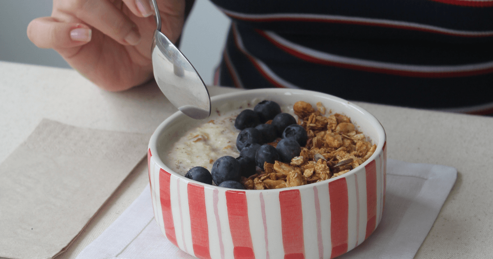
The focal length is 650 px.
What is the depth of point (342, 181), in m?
0.327
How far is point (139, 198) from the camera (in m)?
0.407
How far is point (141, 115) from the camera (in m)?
0.513
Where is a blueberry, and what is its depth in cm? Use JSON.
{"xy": [226, 169], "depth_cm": 34.5}
